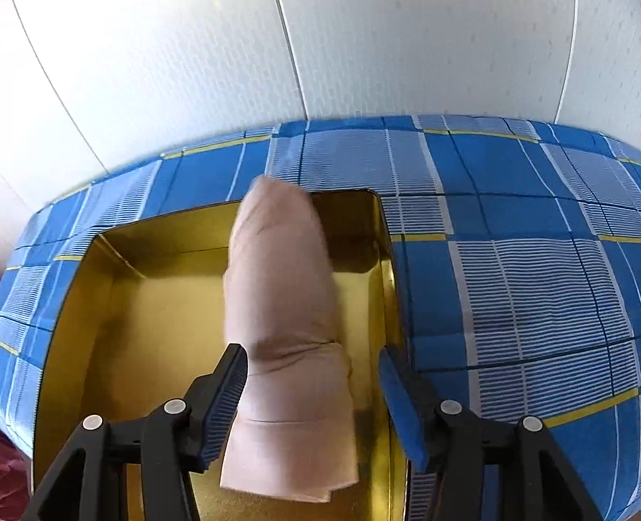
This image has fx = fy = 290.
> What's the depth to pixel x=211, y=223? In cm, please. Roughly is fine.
25 centimeters from the camera.
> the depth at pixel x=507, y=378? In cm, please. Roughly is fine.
The depth is 18 centimeters.
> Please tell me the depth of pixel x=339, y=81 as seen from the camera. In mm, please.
It's about 347 millimeters away.
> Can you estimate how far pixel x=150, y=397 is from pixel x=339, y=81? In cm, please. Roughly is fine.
Somewhere around 43 centimeters.
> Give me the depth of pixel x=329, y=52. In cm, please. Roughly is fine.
31 centimeters or so.
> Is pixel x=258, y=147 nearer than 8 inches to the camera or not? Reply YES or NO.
NO
